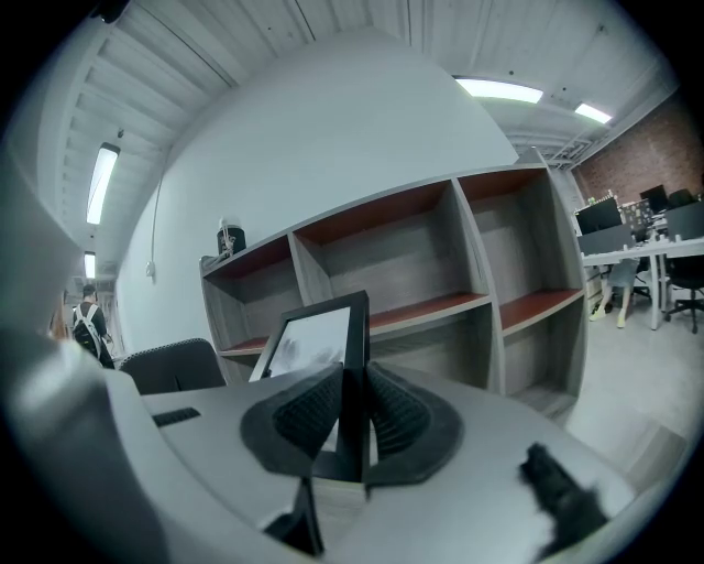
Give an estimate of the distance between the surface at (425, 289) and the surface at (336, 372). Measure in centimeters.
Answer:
32.2 centimeters
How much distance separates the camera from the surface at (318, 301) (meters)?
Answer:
Roughly 0.322 meters from the viewpoint.
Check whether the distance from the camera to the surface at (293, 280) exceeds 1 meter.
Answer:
Nope.
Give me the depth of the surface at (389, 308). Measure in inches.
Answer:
The camera is 15.1 inches from the surface at (389, 308).
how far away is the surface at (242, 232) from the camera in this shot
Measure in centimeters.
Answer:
Approximately 42.7 centimeters.
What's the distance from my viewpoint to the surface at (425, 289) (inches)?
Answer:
14.4 inches from the camera.
